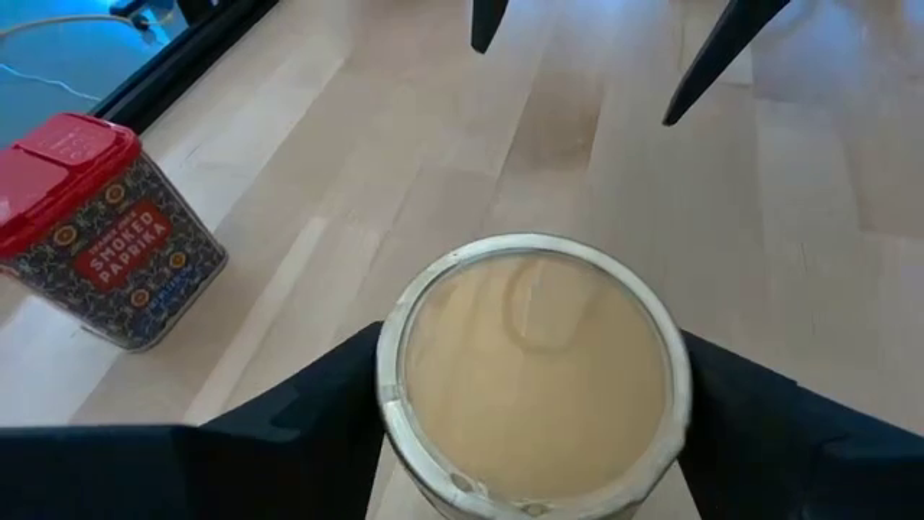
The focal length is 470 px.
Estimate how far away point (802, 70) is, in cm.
31.3
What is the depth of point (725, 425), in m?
0.076
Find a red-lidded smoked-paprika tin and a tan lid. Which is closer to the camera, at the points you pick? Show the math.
Red-lidded smoked-paprika tin: pixel (104, 230), depth ~ 18.2 cm
Tan lid: pixel (530, 379), depth ~ 8.5 cm
Compare the depths: 8.5 < 18.2
Closer: tan lid
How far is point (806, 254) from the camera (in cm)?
22.9
